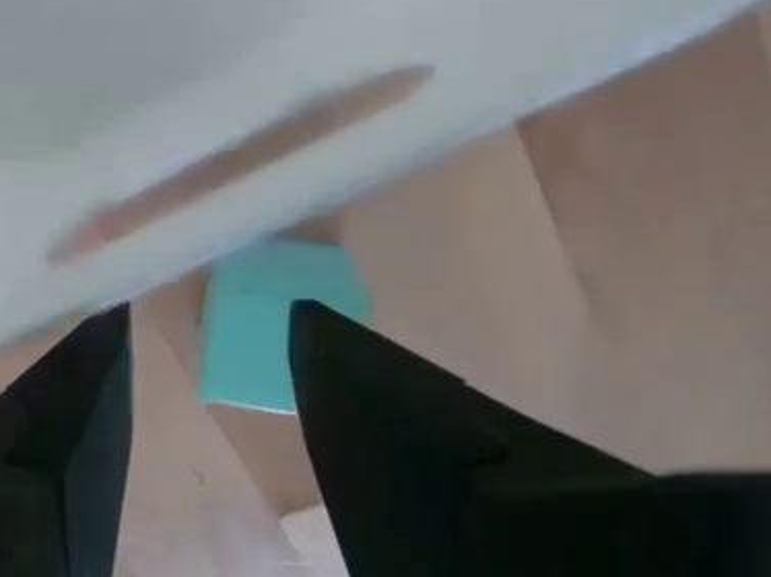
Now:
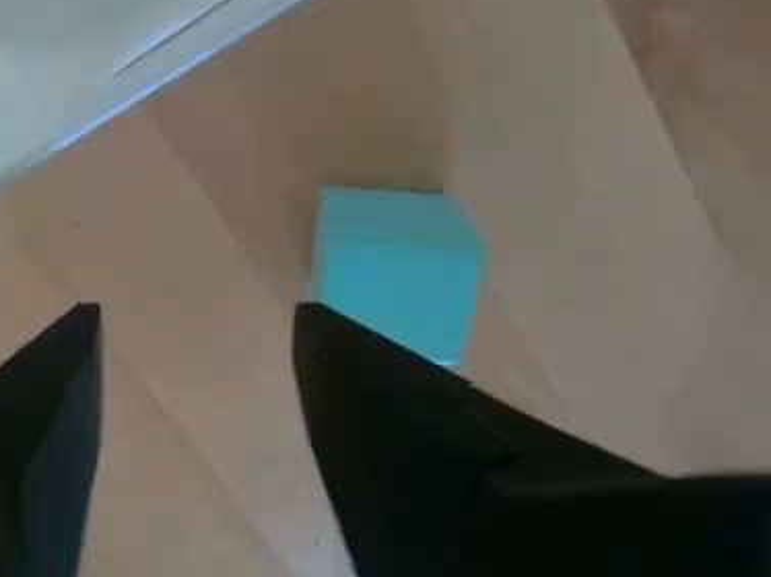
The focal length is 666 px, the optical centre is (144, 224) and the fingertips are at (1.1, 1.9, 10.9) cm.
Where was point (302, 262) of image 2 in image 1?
[193, 319]
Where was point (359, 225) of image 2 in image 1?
[254, 278]
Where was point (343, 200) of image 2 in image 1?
[241, 261]
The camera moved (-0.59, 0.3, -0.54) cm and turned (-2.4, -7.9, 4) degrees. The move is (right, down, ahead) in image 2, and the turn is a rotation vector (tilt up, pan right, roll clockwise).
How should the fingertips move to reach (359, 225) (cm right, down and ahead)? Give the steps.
Match in image 1: (254, 278)
Lens distortion: small
Without the rotation = (254, 278) rotated by (2.4, 7.9, -4) degrees = (353, 240)
Disparity in y = 240 − 225 = 15 px
Pixels from centre = 240 − 224 = 16 px
Depth = (focal length × move down − pixels from centre × move ahead) ÷ disparity = (666 × 0.3 − 16 × (-0.54)) ÷ 15 = (199.8 − (-8.64)) ÷ 15 = 208.44 ÷ 15 = 13.9 cm
Right of the camera = (x − centre x) × depth ÷ focal length = (359 − 144) × 13.9 ÷ 666 = 4.5 cm
Down from the camera = (y − centre y) × depth ÷ focal length = (225 − 224) × 13.9 ÷ 666 = 0.0 cm
From the fingertips = (right, down, depth) − fingertips = (4.5, 0.0, 13.9) − (1.1, 1.9, 10.9) = (3.4, -1.9, 3.0) cm
Would closing now pinch that exact spot? no
